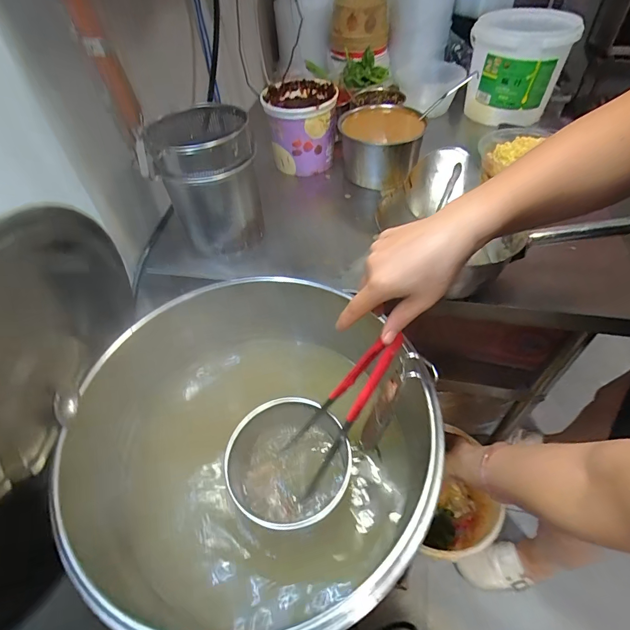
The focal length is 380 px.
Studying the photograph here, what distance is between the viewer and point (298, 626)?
0.308 metres

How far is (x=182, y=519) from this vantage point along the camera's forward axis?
0.505 meters

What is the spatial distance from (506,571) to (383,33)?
1438 millimetres

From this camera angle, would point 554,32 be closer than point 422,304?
No

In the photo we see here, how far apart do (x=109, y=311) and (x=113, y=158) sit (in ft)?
0.886

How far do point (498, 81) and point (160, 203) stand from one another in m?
0.775

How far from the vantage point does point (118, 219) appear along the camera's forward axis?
0.657 m

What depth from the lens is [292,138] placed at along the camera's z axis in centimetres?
75.5

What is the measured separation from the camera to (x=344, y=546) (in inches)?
18.59

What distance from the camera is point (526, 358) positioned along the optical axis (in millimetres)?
748

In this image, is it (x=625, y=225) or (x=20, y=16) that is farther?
(x=625, y=225)

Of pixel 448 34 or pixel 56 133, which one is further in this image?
pixel 448 34

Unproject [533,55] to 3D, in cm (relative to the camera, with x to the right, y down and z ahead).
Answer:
(45.4, -54.0, 78.4)

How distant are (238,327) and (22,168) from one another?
394mm

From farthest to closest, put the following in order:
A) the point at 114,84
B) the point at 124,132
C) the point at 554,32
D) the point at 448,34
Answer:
the point at 448,34 → the point at 554,32 → the point at 124,132 → the point at 114,84

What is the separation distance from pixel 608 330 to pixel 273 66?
3.618ft

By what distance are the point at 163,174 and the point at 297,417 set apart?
1.320 feet

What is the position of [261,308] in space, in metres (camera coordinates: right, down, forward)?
(-0.093, -0.011, 0.658)

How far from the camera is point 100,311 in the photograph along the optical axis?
0.685m

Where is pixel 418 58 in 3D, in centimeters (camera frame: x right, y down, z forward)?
(27.9, -69.5, 102.1)

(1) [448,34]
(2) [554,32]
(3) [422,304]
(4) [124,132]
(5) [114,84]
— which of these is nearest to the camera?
(3) [422,304]

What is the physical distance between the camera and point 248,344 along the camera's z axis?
65.8cm

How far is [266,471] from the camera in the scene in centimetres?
53.4
